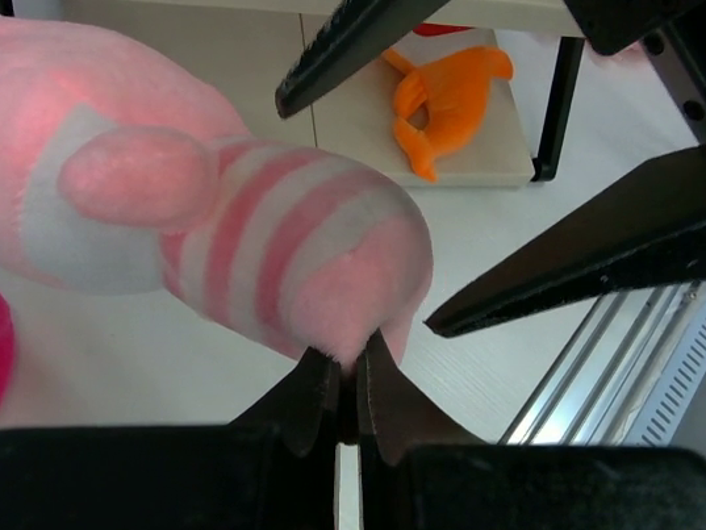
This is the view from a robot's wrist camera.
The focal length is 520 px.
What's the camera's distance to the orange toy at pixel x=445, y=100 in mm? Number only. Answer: 499
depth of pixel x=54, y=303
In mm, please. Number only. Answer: 410
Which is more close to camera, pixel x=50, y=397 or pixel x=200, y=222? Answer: pixel x=200, y=222
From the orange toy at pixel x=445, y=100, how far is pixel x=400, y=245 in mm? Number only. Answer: 410
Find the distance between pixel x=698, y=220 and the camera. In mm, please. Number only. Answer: 87
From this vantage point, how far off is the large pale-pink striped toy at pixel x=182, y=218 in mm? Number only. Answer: 129
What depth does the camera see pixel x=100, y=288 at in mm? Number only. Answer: 148
